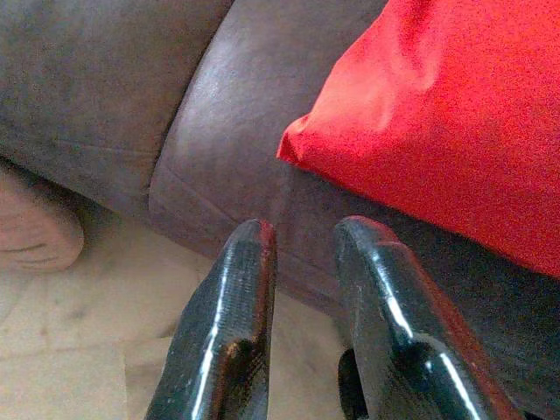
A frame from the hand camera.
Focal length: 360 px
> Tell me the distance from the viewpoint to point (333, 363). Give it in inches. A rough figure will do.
24
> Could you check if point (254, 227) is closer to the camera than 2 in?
no
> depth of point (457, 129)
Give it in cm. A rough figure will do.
17
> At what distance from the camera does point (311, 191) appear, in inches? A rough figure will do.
11
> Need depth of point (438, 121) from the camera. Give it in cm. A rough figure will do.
17
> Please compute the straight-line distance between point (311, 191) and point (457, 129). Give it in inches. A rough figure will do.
5
